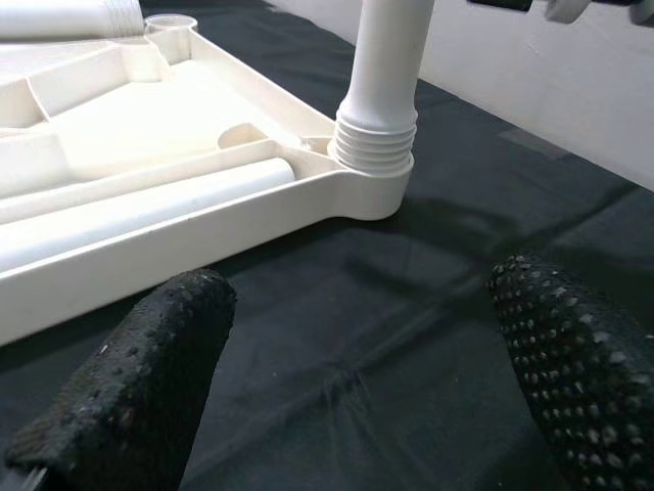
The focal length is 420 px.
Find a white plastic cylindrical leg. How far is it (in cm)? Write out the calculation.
Position in the image: (375, 117)
Endpoints: (352, 76), (415, 88)
Size in the image = √((415 - 352)² + (88 - 76)²) = 64 px
Physical size ≈ 3.7 cm
Distance from the camera = focal length · physical size / size in the image = 420 · 3.7 / 64 = 24.3 cm
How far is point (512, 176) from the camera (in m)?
0.363
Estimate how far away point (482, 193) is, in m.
0.334
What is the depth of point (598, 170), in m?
0.390
